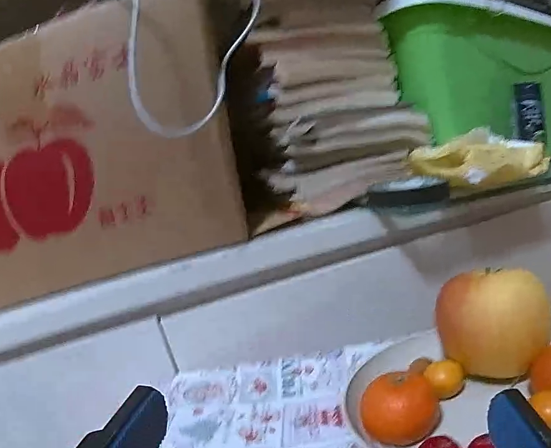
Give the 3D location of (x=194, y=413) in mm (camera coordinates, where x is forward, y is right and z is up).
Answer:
(285, -71, -153)

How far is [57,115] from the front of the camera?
32.8 centimetres

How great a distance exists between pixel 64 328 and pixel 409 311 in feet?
1.247

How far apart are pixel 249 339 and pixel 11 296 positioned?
10.85 inches

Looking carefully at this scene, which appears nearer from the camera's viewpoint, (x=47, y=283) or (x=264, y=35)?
(x=47, y=283)

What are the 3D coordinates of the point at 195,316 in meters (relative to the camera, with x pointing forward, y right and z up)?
(0.359, -0.079, -0.087)

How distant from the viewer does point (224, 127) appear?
0.365 metres

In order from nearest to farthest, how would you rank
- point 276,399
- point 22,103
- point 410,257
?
point 276,399, point 22,103, point 410,257

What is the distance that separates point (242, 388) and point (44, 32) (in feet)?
1.337

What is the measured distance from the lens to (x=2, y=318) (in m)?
0.323

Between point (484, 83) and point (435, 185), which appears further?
point (484, 83)

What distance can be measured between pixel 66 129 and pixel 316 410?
0.343 meters

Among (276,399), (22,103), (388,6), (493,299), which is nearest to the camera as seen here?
(493,299)

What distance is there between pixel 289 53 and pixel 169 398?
414 millimetres

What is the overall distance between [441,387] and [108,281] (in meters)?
0.316

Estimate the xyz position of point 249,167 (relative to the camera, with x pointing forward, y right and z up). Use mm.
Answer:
(524, -37, 77)

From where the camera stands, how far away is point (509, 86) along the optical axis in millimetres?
486

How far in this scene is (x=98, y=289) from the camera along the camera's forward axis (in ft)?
1.124

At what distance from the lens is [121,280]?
1.149ft

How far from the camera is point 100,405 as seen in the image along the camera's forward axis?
335 mm

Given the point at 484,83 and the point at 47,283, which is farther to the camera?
the point at 484,83

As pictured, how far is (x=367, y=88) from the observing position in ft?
1.611

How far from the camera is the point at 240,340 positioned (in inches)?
14.65
